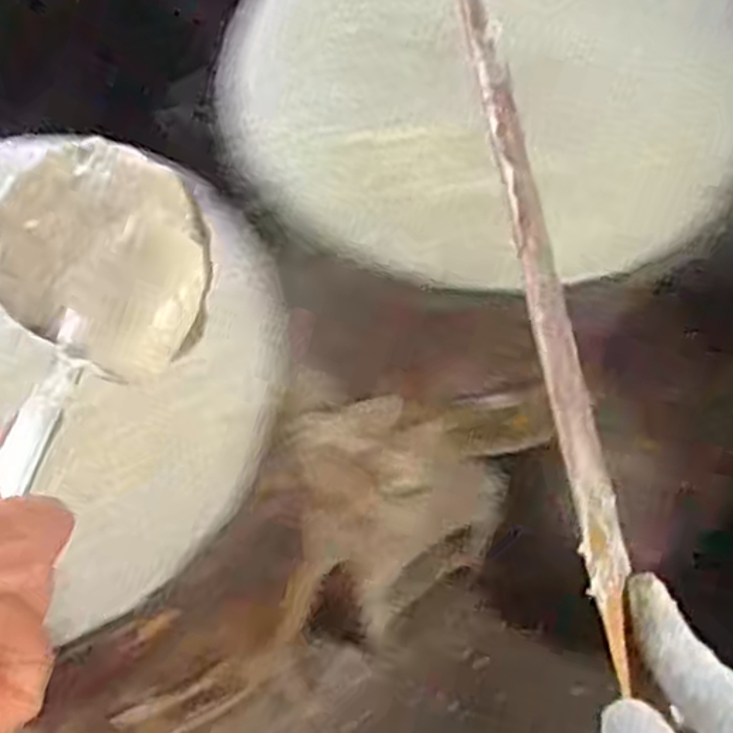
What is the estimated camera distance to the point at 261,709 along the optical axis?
1369mm

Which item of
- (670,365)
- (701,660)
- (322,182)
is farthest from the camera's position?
(670,365)

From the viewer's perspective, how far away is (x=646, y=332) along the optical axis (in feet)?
3.658

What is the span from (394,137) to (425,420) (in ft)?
1.052

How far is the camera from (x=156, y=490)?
0.634 meters

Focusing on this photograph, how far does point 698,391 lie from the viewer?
1078 mm

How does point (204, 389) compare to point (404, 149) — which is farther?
point (404, 149)

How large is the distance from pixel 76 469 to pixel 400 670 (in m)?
0.885

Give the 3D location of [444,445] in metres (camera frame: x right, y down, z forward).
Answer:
(0.078, 0.079, 1.008)

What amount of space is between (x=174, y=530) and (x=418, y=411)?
40.4cm

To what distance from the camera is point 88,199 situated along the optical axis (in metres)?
0.466

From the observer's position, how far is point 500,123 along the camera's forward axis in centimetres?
38.0

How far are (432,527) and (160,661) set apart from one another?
0.417 m

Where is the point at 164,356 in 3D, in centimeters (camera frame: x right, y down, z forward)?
(-9.2, -0.4, 45.9)

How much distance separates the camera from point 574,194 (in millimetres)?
720

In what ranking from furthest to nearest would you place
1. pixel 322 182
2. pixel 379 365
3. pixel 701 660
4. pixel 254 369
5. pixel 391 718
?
pixel 391 718 → pixel 379 365 → pixel 322 182 → pixel 254 369 → pixel 701 660

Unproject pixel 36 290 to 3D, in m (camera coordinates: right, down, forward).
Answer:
(-0.150, -0.034, 0.456)

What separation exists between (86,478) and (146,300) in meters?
0.222

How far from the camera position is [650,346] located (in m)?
1.119

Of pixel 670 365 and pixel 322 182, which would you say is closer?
pixel 322 182

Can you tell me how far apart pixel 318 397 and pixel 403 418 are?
86mm

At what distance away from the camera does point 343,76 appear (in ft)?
2.630

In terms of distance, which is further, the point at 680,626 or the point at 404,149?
the point at 404,149
